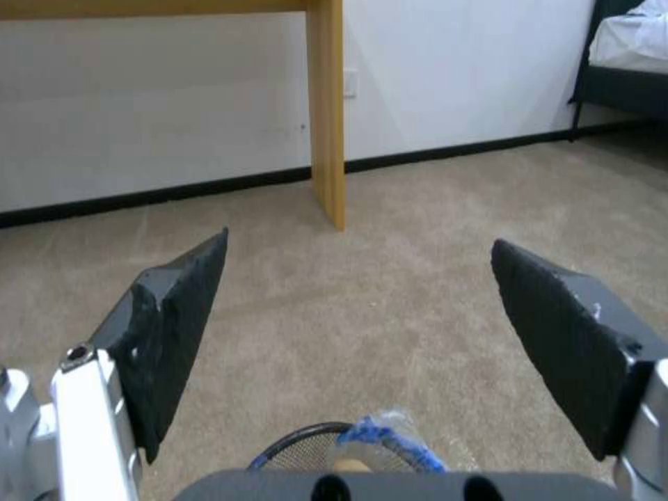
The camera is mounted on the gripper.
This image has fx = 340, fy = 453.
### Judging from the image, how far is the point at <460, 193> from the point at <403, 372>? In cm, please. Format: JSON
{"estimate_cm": 87.3}

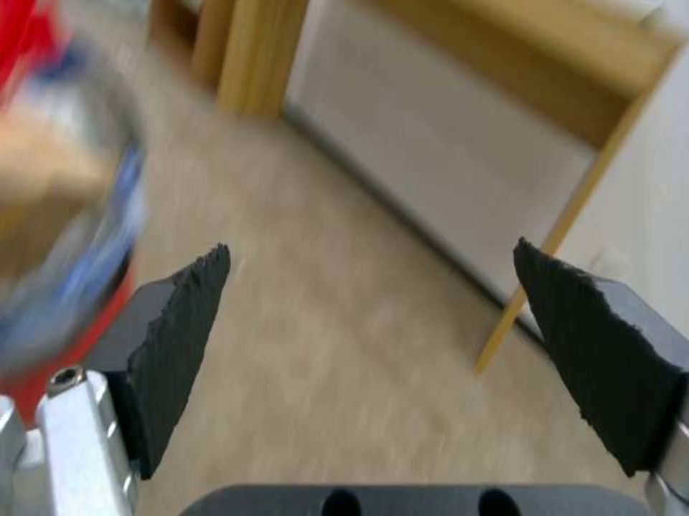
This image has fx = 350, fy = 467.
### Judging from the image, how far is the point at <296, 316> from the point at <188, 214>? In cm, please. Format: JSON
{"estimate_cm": 37.8}

